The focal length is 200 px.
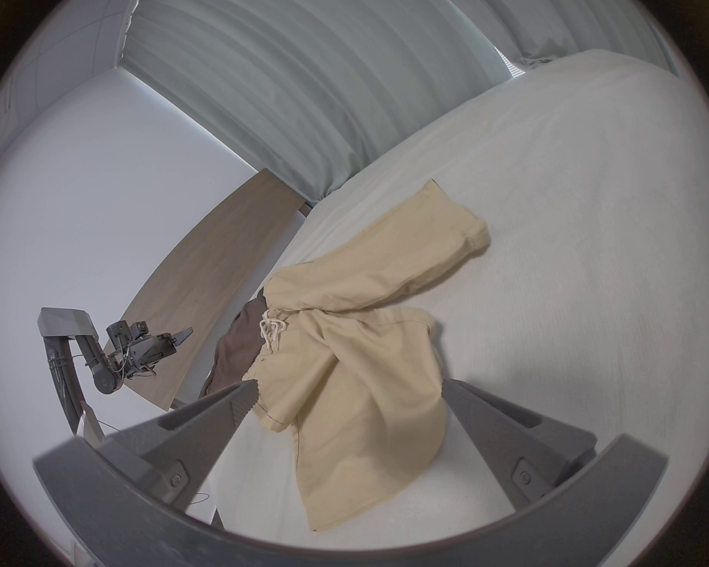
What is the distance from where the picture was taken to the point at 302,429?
203 millimetres

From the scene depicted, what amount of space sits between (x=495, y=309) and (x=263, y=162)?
153.1cm

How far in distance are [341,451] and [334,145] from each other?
1300mm

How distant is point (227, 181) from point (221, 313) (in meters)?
0.879

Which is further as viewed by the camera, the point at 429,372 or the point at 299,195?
the point at 299,195

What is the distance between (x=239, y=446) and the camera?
0.869 ft

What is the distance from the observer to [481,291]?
6.27 inches

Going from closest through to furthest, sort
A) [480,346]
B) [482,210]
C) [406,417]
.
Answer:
[406,417] < [480,346] < [482,210]

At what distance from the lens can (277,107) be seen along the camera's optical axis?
0.875 meters

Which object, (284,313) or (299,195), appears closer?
(284,313)

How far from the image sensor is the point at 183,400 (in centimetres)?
63.2

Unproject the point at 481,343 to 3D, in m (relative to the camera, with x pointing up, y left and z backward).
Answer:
(-0.046, -0.098, -0.135)

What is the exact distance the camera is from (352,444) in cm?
14.9

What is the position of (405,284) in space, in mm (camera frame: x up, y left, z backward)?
(-1, -52, -201)

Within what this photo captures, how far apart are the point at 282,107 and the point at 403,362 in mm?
1378

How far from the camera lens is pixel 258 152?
112.6cm

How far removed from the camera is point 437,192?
308 millimetres

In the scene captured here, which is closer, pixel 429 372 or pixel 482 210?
pixel 429 372

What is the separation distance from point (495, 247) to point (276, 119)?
1.369 metres

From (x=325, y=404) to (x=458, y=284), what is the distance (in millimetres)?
195

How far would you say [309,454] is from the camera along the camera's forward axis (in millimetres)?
173

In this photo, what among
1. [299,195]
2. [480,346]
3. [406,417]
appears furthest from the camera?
[299,195]

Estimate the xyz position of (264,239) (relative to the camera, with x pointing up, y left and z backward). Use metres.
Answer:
(0.262, 0.537, -1.109)
